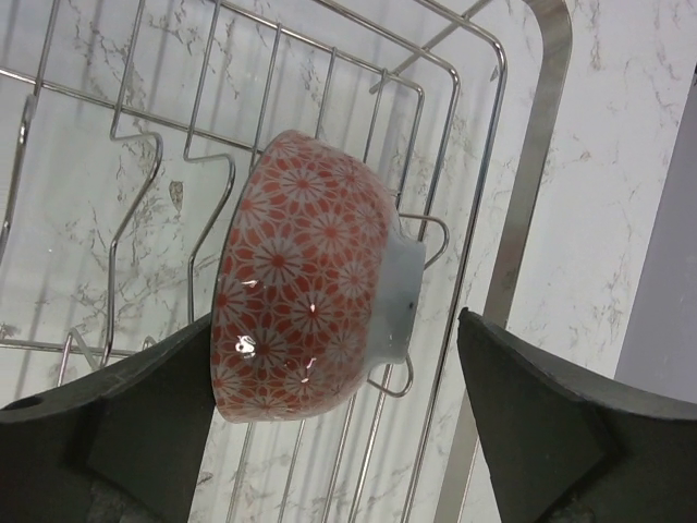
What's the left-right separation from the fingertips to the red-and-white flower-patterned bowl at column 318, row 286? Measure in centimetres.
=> The lateral move that lines the hand up with the red-and-white flower-patterned bowl is 0.6 centimeters left.
